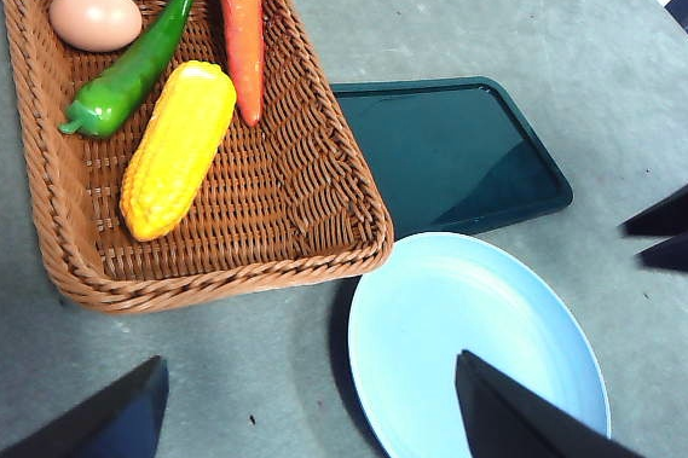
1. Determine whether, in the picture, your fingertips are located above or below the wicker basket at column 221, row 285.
Below
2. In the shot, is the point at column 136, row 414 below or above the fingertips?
Below
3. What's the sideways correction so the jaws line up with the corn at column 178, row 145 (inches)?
3.2 inches left
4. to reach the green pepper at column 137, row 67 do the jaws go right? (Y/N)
N
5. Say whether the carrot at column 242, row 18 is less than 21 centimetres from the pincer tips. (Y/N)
N
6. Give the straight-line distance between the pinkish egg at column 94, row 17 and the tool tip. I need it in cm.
33.5 centimetres
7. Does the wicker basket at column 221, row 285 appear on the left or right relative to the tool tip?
Left
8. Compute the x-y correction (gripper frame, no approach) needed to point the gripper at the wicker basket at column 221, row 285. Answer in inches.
1.9 inches left, 2.0 inches down
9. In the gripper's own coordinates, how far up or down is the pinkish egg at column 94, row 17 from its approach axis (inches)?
3.1 inches up
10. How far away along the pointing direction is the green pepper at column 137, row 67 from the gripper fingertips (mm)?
276 millimetres
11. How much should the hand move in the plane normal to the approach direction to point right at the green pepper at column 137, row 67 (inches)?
4.6 inches left, 1.9 inches up
